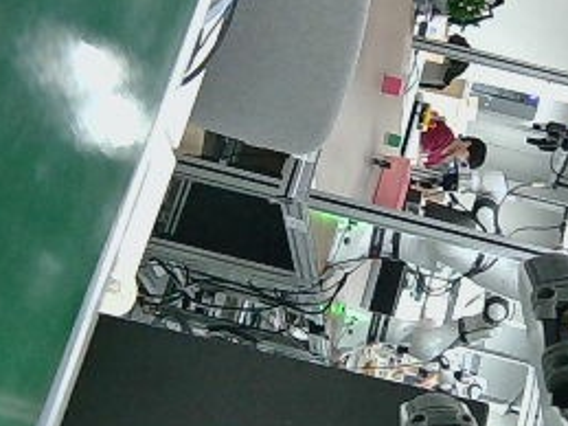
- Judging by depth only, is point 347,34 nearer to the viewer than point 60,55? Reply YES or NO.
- NO.
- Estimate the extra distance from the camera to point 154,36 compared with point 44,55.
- 61 millimeters.
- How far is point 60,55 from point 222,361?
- 480 millimeters.
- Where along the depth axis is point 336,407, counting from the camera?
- 643 millimeters.
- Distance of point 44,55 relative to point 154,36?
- 64 millimeters.
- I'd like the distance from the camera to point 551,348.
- 206 millimeters.
